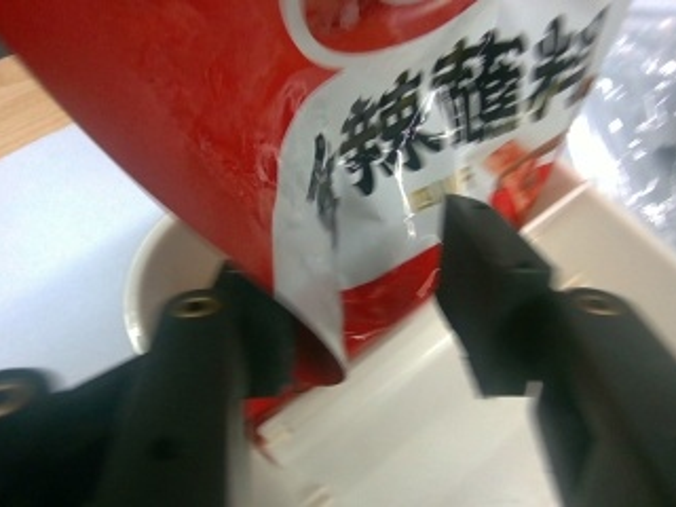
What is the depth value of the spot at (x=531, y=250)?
8.6 centimetres
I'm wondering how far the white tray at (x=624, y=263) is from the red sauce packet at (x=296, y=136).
13.1 centimetres
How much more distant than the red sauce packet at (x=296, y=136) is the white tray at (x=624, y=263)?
7.5 centimetres
